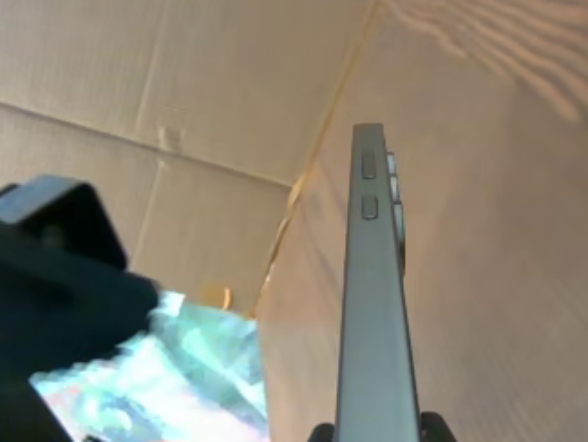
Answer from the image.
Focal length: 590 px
### Pixel (x=82, y=337) or pixel (x=17, y=107): which one is nearer the camera?
Pixel (x=82, y=337) is nearer.

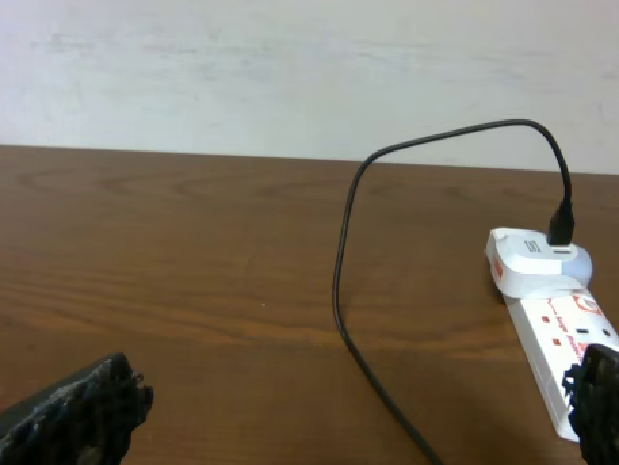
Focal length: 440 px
### Pixel (x=455, y=210) or pixel (x=599, y=396): which one is nearer the camera?
Pixel (x=599, y=396) is nearer.

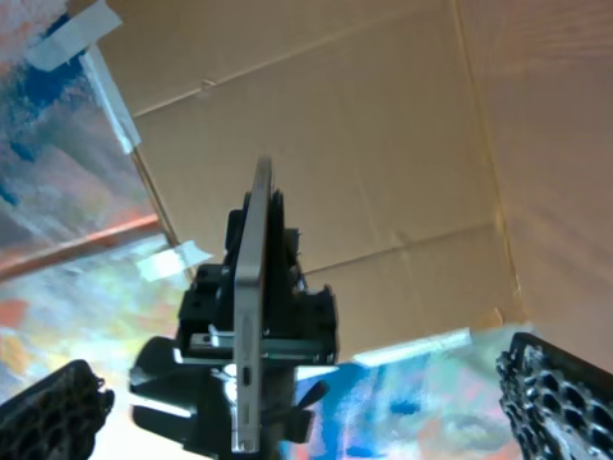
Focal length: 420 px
### Pixel (x=542, y=404) or pixel (x=79, y=311): which one is nearer the camera?
Pixel (x=542, y=404) is nearer.

